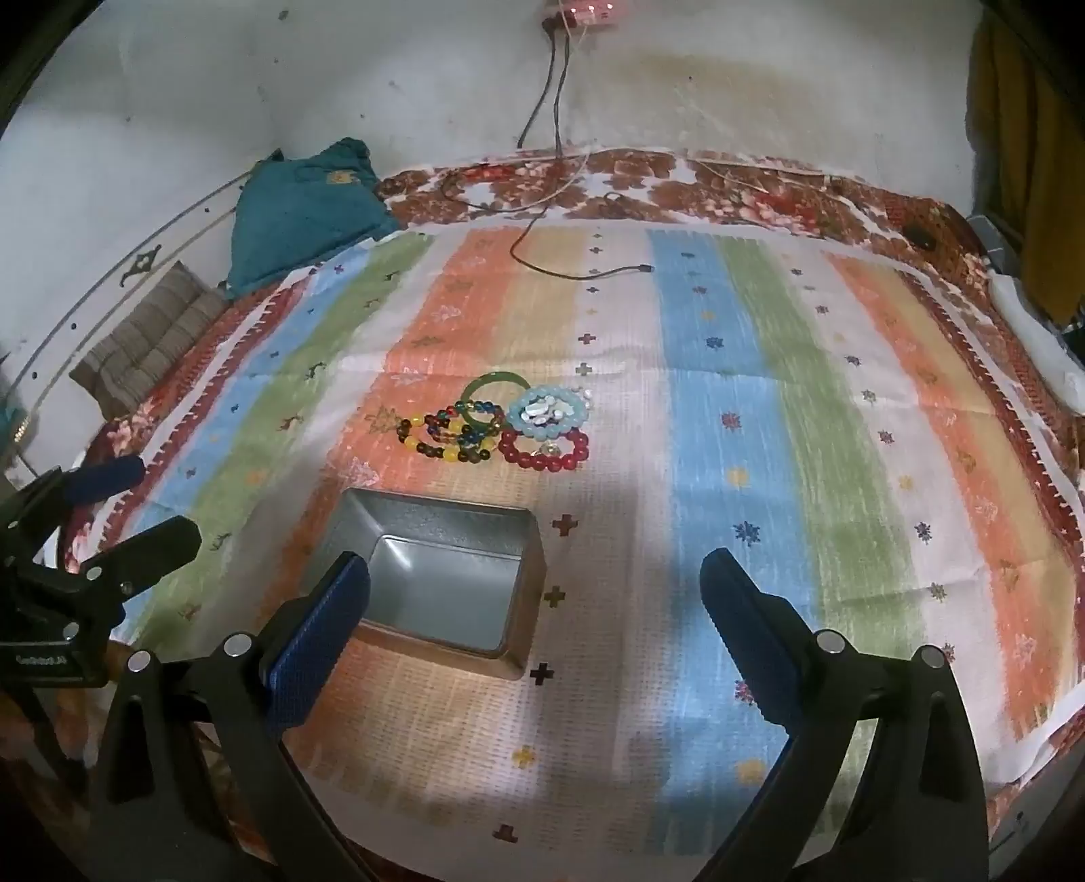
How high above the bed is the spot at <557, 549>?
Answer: 0.0 centimeters
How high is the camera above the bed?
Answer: 27.5 centimeters
